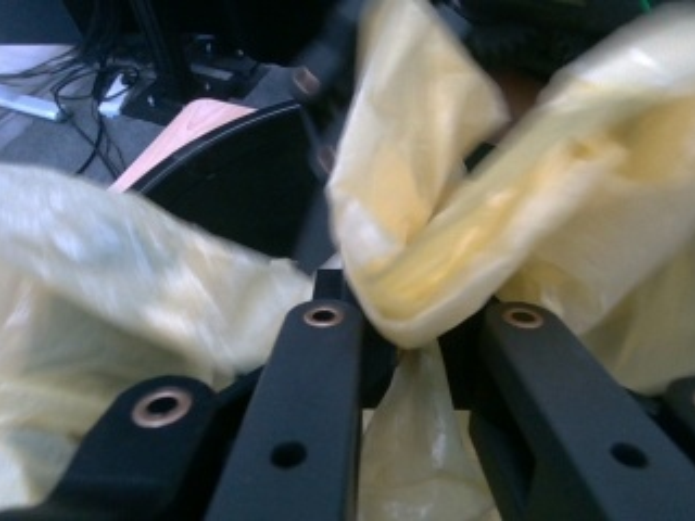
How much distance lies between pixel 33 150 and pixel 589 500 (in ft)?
6.182

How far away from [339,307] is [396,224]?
2.0 cm

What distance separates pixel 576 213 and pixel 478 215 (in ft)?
0.062

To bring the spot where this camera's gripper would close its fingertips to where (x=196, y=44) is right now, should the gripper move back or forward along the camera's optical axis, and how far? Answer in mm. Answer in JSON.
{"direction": "forward", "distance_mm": 1680}

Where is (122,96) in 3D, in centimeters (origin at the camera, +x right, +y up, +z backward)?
(-79.1, 57.9, -169.3)

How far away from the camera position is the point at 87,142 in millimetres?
1593

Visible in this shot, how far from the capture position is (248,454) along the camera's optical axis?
5.3 centimetres

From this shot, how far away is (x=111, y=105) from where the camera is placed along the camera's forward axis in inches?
65.76

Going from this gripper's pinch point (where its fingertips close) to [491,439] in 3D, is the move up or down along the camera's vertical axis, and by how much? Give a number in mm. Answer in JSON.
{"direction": "down", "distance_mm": 36}

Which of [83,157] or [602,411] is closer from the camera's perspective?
[602,411]

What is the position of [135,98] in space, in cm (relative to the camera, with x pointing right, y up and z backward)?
(-74.4, 57.1, -168.9)

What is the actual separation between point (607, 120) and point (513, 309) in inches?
1.44

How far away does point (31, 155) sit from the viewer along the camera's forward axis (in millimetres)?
1560

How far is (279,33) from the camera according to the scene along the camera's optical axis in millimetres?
1536

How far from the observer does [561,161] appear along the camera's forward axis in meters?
0.080

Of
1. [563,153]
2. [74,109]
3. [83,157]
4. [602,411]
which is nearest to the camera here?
[602,411]

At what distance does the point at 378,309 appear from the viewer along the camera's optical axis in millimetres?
84

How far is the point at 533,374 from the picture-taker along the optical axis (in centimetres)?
6.5

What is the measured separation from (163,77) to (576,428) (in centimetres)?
187.8

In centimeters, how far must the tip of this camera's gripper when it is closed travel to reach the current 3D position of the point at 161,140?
59.2

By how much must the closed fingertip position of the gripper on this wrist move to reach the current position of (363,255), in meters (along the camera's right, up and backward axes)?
(-0.007, -0.004, 0.020)

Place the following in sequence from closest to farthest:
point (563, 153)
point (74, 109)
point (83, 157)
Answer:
point (563, 153) < point (83, 157) < point (74, 109)

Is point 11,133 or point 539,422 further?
point 11,133

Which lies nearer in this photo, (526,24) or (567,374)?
(567,374)

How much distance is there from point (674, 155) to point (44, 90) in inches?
83.51

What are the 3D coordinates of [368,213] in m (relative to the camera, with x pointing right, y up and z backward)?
(0.004, 0.009, -0.091)

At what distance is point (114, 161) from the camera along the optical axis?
1541 mm
